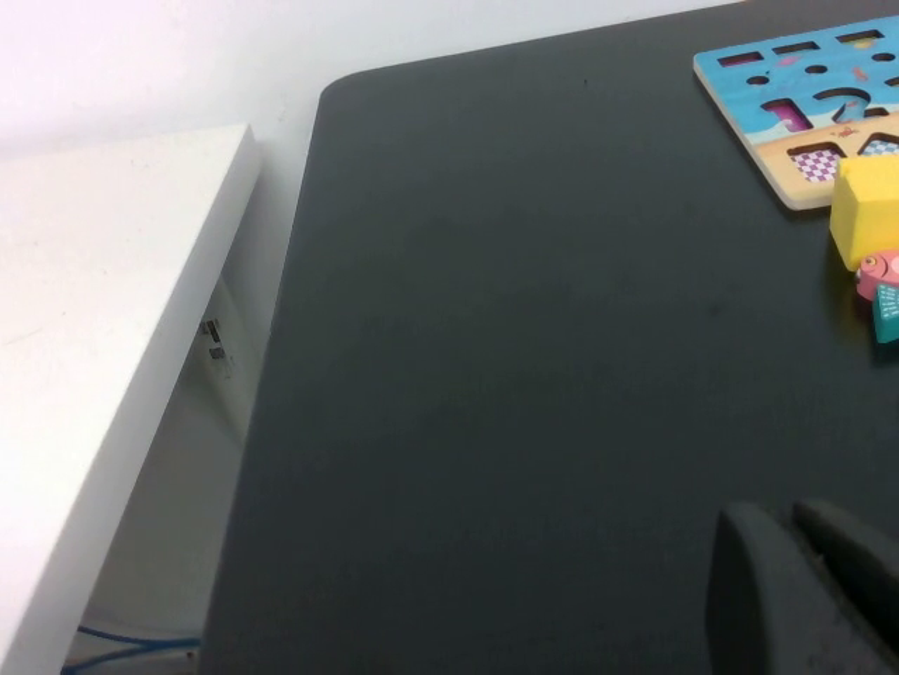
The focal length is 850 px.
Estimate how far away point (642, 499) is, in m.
0.295
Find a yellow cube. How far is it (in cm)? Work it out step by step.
Pixel: (865, 190)
Opposite edges: (864, 156), (864, 256)
Apparent span = 256 - 156 = 100 px
True span ~ 4.4 cm
Distance from the camera = focal length * true span / apparent span = 850 * 4.4 / 100 = 37.4 cm
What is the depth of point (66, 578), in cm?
34.6
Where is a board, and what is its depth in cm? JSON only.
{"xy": [809, 99], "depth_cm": 48.2}
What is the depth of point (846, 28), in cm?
54.2
